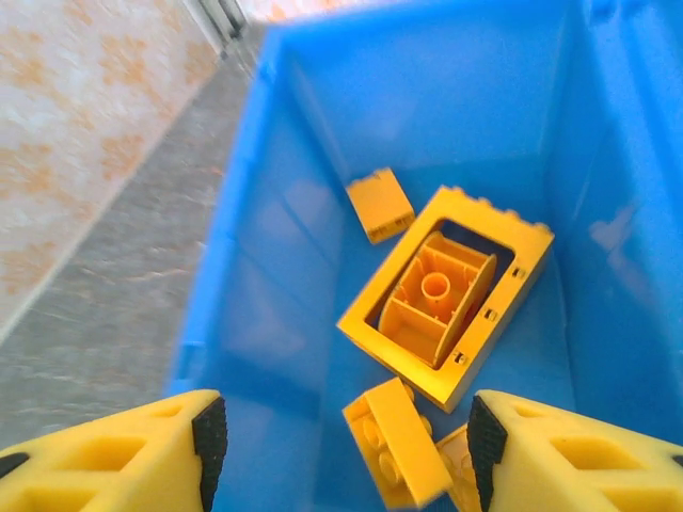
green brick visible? no
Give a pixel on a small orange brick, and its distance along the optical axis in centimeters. (382, 205), 25.6 centimetres
